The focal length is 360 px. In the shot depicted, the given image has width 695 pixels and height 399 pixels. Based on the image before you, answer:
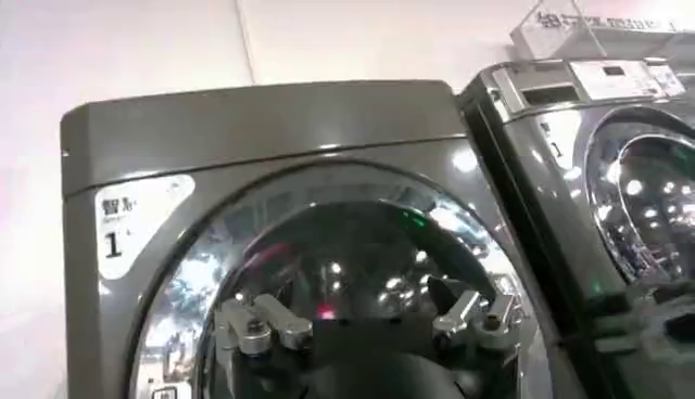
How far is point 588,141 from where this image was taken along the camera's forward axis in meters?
0.753

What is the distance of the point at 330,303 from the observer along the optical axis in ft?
1.698

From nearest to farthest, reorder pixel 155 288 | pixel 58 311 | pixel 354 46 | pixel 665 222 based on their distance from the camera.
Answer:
1. pixel 155 288
2. pixel 665 222
3. pixel 58 311
4. pixel 354 46

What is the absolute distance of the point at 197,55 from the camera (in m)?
1.487

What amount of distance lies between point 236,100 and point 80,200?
0.252m

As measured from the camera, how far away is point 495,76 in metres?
0.773

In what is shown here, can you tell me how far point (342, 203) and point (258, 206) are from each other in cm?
11.7

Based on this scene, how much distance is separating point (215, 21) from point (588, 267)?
5.484 feet

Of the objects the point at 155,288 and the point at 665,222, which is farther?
the point at 665,222

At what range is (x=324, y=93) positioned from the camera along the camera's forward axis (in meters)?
0.614

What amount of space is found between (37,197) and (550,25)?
2.629 m

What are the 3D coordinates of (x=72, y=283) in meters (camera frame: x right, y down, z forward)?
(-0.333, 0.096, 0.428)

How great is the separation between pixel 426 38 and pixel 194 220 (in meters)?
1.846

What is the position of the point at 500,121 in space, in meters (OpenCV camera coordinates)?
(0.313, -0.170, 0.739)

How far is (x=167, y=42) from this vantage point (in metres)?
1.472

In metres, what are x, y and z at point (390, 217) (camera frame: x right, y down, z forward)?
(0.063, 0.020, 0.545)

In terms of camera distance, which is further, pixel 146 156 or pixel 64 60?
pixel 64 60

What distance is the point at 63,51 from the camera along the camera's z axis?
1329 millimetres

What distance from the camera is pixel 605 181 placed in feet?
2.405

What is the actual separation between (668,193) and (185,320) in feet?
3.409

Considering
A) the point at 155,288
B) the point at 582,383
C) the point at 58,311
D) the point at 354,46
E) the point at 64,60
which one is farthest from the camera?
the point at 354,46

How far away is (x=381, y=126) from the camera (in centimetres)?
62.2

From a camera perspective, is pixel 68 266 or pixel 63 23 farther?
pixel 63 23
